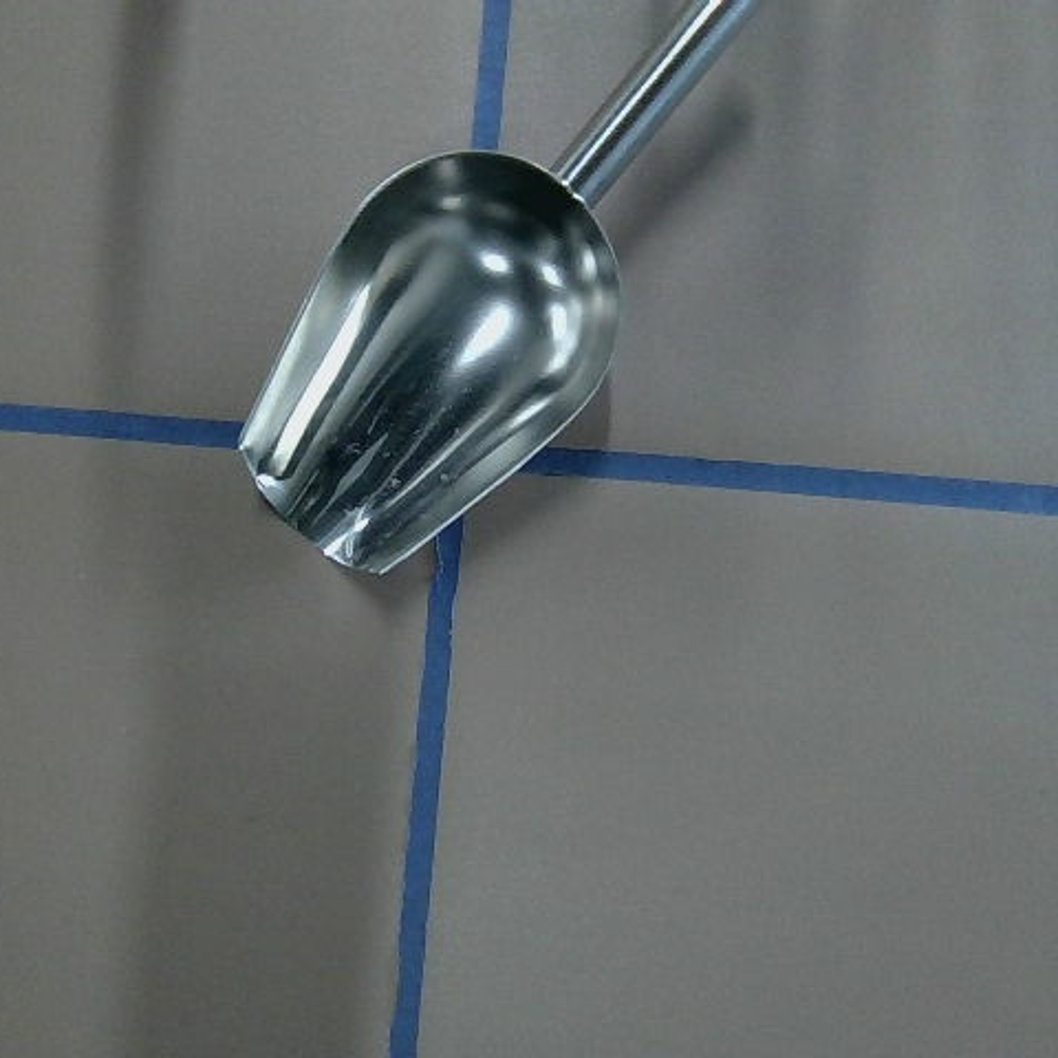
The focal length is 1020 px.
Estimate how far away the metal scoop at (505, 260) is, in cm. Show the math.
Real span ≈ 8.8 cm
Endpoints: (374, 192), (616, 319)
Apparent span = √((616 - 374)² + (319 - 192)²) = 273 px
Depth = focal length × real span / apparent span = 1020 × 8.8 / 273 = 32.9 cm
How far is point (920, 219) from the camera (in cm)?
35.9
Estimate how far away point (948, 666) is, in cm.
35.6
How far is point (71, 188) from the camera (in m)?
0.379
